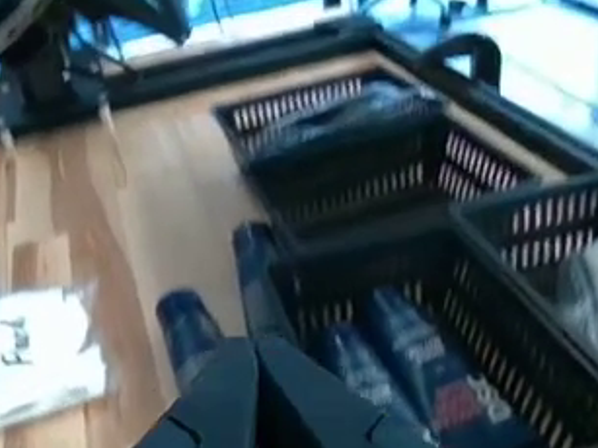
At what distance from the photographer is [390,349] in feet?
1.05

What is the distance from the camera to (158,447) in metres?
0.06

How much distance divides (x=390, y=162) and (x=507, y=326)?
0.606 ft

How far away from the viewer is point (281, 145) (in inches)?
17.39

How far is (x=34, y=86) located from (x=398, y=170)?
398mm

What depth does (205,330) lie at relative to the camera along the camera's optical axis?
341 millimetres

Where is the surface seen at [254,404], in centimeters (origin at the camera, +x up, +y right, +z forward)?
(-2.2, -0.6, 7.8)

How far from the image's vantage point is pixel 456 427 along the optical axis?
289 millimetres

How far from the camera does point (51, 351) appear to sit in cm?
33.7

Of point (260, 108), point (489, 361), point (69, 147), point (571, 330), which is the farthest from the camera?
point (69, 147)

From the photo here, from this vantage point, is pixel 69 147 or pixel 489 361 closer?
pixel 489 361

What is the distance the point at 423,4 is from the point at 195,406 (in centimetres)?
372.4

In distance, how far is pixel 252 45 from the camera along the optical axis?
74.8 cm

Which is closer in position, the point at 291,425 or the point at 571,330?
the point at 291,425

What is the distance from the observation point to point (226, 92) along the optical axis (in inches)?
26.87

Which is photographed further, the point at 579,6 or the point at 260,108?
the point at 579,6

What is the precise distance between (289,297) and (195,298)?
0.06 meters

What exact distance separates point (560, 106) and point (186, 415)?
263.2 cm

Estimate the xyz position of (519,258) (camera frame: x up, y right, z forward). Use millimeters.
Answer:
(-20, 125, 388)

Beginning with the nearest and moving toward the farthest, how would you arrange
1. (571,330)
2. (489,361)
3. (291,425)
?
(291,425) < (571,330) < (489,361)

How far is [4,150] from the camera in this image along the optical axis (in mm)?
614

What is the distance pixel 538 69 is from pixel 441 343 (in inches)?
107.54

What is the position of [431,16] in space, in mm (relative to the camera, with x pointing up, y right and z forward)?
(1061, 660, 3425)
